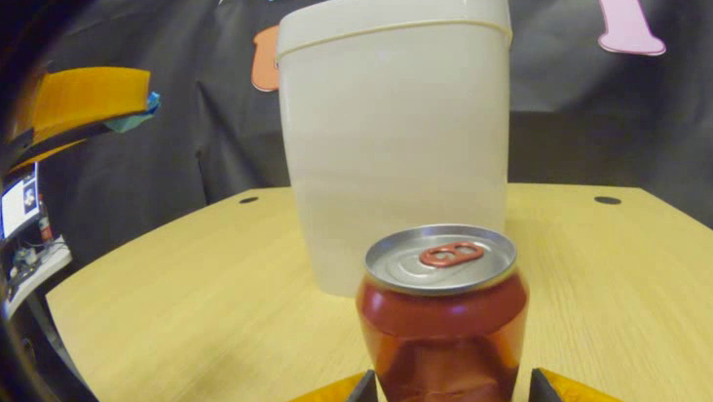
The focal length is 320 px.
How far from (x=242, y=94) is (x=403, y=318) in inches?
44.76

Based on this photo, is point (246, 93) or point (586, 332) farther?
point (246, 93)

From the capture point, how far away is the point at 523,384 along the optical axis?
13.0 centimetres

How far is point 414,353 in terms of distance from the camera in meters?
0.088

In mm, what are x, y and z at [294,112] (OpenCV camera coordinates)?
(-56, -83, 249)

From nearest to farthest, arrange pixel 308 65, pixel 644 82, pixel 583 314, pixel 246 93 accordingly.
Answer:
pixel 583 314, pixel 308 65, pixel 644 82, pixel 246 93

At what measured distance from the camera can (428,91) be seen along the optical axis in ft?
0.686

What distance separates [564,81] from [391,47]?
1.845ft

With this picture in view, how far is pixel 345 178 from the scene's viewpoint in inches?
9.79

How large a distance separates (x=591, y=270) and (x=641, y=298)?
0.233ft

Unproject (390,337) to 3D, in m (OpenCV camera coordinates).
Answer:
(0.009, 0.049, 0.092)

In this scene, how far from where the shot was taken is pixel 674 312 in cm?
13.1

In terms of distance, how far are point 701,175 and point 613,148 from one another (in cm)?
25.7

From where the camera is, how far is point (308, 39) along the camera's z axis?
228mm

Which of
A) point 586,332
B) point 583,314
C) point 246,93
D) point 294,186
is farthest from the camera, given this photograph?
point 246,93

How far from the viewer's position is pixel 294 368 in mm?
186

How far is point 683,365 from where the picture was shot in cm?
8.2

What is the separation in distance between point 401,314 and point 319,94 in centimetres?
20.4

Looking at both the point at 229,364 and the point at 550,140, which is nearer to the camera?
the point at 229,364

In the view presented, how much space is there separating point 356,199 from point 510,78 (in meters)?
0.582

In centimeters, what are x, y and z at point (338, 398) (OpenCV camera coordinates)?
(-1.5, 9.2, 10.8)

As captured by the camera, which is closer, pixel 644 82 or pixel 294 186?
pixel 294 186

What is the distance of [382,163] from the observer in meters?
0.235
